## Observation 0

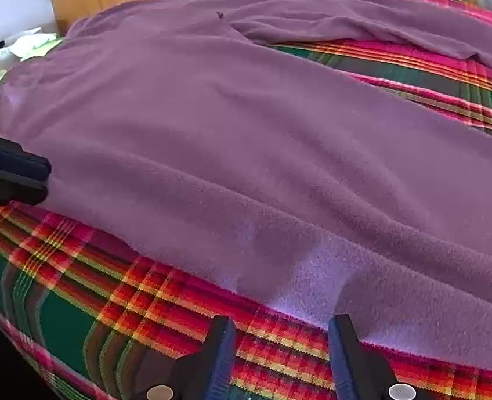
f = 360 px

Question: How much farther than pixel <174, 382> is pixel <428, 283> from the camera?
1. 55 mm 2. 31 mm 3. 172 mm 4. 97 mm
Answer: 2. 31 mm

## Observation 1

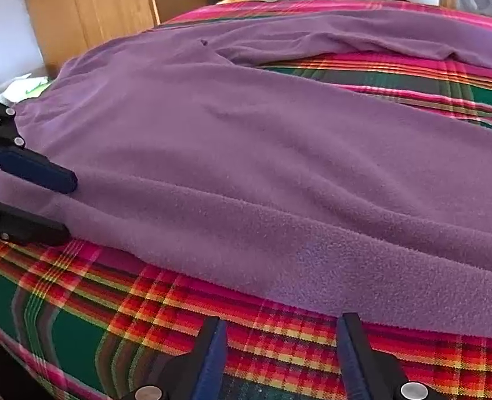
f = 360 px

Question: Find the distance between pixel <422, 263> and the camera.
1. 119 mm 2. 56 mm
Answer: 1. 119 mm

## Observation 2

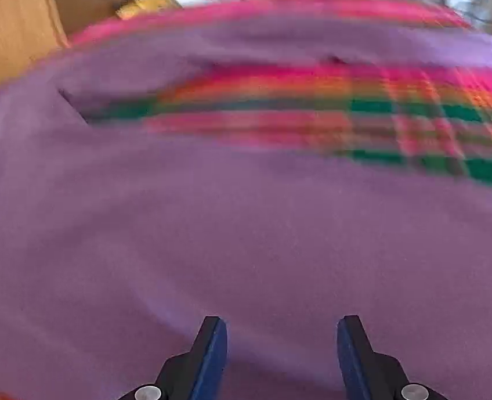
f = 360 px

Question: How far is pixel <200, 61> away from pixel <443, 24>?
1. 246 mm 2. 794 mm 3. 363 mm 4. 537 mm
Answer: 3. 363 mm

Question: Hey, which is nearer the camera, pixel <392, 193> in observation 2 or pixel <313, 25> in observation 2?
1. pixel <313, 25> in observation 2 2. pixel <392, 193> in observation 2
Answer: 2. pixel <392, 193> in observation 2

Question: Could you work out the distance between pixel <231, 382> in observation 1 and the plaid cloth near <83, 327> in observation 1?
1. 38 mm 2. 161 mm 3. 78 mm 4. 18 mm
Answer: 3. 78 mm

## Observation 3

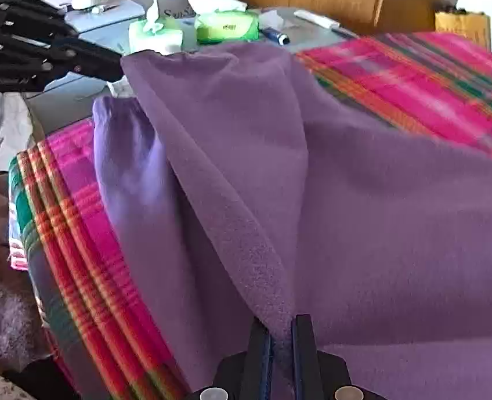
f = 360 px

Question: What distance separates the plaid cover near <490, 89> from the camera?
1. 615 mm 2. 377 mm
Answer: 2. 377 mm

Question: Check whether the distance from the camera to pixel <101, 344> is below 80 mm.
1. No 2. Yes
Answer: 1. No

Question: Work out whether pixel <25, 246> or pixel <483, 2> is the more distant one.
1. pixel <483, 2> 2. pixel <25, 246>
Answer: 1. pixel <483, 2>

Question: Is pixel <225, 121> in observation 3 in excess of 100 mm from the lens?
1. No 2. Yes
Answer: 2. Yes

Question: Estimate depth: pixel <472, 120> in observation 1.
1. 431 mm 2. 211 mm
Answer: 2. 211 mm

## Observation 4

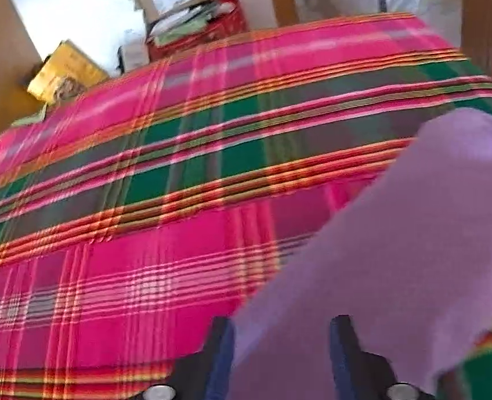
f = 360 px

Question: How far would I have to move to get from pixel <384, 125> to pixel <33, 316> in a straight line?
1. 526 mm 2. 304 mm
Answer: 2. 304 mm

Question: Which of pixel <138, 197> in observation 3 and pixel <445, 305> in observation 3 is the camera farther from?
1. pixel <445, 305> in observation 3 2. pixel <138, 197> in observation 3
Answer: 2. pixel <138, 197> in observation 3

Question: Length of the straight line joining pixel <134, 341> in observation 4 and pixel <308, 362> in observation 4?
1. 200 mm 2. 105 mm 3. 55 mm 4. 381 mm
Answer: 2. 105 mm

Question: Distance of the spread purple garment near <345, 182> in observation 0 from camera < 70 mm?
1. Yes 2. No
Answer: 2. No

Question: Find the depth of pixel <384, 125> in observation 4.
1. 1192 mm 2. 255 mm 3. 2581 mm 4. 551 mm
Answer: 2. 255 mm

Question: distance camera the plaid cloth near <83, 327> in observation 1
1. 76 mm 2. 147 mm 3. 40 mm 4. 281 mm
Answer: 2. 147 mm

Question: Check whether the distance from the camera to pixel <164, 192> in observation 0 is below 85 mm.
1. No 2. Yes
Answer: 1. No

